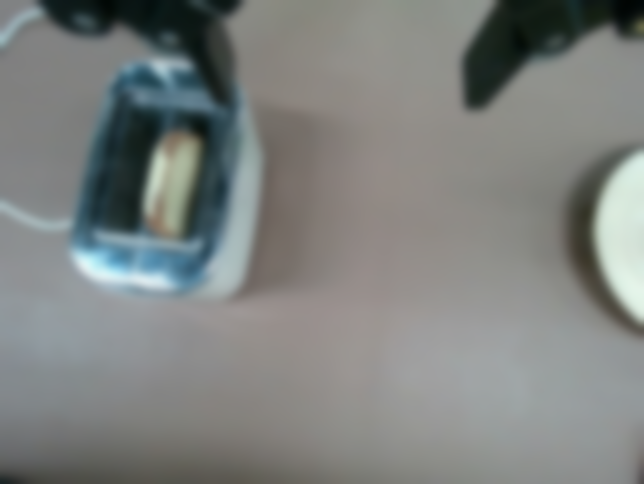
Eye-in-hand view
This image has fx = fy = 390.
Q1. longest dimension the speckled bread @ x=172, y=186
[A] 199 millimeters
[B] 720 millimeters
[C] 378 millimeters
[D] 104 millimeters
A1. [D] 104 millimeters

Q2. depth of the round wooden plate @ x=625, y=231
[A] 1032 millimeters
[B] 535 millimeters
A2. [B] 535 millimeters

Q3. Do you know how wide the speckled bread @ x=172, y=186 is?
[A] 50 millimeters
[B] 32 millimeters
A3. [A] 50 millimeters

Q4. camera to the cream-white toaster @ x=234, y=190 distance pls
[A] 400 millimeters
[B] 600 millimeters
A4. [A] 400 millimeters

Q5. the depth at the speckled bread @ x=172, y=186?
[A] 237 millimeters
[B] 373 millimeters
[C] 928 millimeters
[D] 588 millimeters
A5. [B] 373 millimeters

